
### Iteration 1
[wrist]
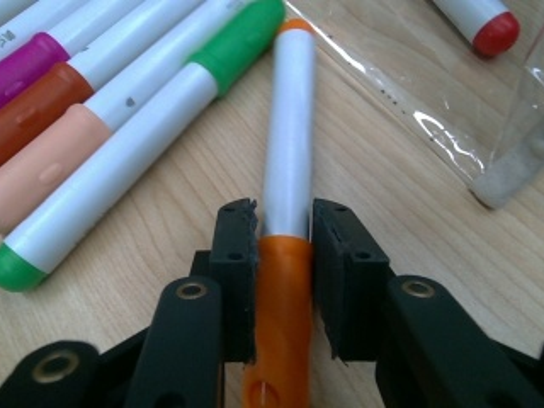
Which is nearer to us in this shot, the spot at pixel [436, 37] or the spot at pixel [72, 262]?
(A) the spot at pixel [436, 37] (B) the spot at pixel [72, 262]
B
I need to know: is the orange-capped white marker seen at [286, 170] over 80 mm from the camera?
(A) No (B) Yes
B

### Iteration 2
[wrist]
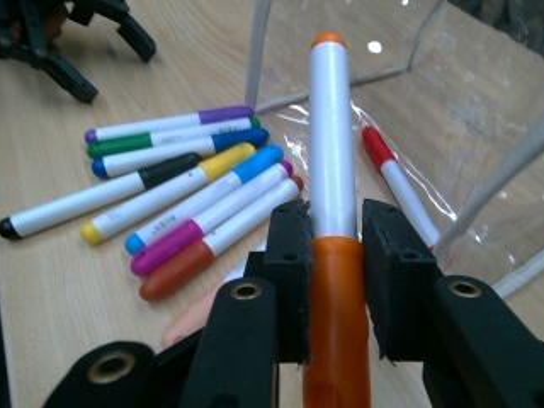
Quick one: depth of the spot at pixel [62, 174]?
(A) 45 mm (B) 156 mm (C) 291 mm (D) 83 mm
C
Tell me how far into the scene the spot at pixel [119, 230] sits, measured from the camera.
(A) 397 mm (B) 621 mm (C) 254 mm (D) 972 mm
C
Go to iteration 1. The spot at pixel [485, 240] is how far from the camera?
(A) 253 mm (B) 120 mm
B
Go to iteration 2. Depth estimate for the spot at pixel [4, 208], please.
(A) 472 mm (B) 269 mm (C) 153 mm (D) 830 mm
B
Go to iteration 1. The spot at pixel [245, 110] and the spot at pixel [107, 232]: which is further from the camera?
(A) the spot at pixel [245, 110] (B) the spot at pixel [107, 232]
A
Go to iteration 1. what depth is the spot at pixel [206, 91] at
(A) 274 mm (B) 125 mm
B
